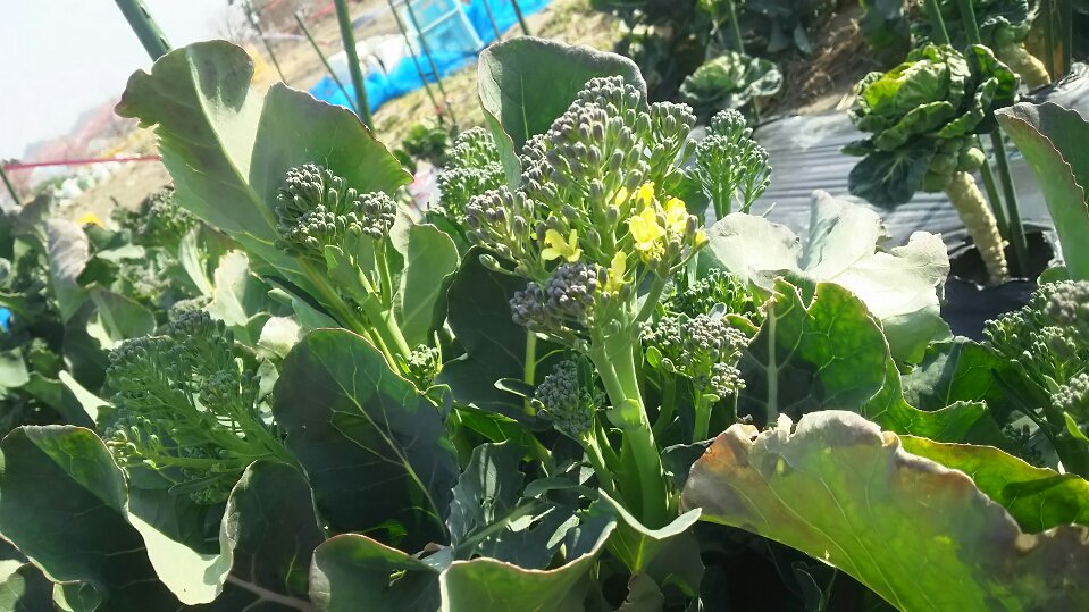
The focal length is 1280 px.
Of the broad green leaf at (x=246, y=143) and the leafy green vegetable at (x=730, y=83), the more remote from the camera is the leafy green vegetable.
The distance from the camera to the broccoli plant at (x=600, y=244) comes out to 69.5 centimeters.
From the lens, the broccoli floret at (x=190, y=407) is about 76.8 centimeters away.
